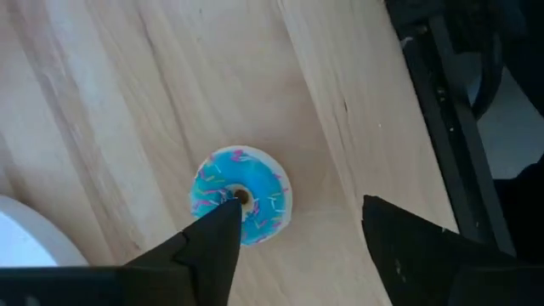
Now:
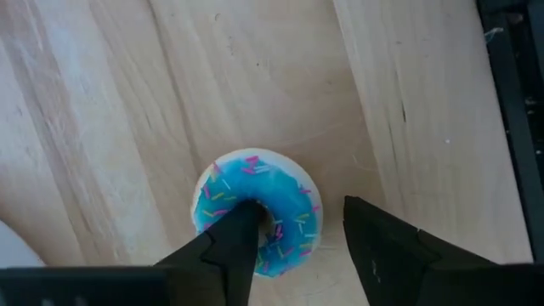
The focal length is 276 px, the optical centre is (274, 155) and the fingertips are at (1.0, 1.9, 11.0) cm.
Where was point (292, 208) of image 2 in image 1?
[267, 190]
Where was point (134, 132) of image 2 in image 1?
[140, 136]
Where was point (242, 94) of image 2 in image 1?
[223, 104]
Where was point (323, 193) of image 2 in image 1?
[290, 176]
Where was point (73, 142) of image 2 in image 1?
[92, 146]
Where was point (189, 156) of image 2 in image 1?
[184, 150]
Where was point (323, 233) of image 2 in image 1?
[293, 210]
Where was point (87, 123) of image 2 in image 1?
[102, 130]
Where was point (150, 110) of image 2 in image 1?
[151, 116]
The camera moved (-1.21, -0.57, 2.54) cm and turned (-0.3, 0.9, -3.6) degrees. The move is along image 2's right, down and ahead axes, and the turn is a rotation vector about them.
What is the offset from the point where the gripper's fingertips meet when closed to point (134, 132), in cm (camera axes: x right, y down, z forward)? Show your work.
Match in image 1: (140, 136)
Lens distortion: small
Without the rotation = (140, 136) rotated by (0.3, -0.9, 3.6) degrees = (136, 126)
Shift in y = 126 - 132 = -6 px, too small to triangulate
Depth ≈ 10.1 cm
Right of the camera = (x - centre x) * depth / focal length = (134 - 274) * 10.1 / 276 = -5.1 cm
Down from the camera = (y - centre y) * depth / focal length = (132 - 155) * 10.1 / 276 = -0.8 cm
From the fingertips = (right, down, depth) - fingertips = (-5.1, -0.8, 10.1) - (1.0, 1.9, 11.0) = (-6.1, -2.7, -0.9) cm
If I closed now, would that point be between the fingertips? no
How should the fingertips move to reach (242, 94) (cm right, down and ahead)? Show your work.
Match in image 1: (223, 104)
Lens distortion: small
Without the rotation = (223, 104) rotated by (0.3, -0.9, 3.6) degrees = (222, 99)
Shift in x = 222 - 242 = -20 px
Pixels from centre = 222 - 274 = -52 px
Depth = (focal length * move right - pixels from centre * move ahead) / shift = (276 * (-1.21) - (-52) * 2.54) / (-20) = (-333.96 - (-132.08)) / (-20) = -201.88 / (-20) = 10.1 cm
Right of the camera = (x - centre x) * depth / focal length = (242 - 274) * 10.1 / 276 = -1.2 cm
Down from the camera = (y - centre y) * depth / focal length = (94 - 155) * 10.1 / 276 = -2.2 cm
From the fingertips = (right, down, depth) - fingertips = (-1.2, -2.2, 10.1) - (1.0, 1.9, 11.0) = (-2.2, -4.1, -0.9) cm
If I closed now, would that point be between the fingertips? no
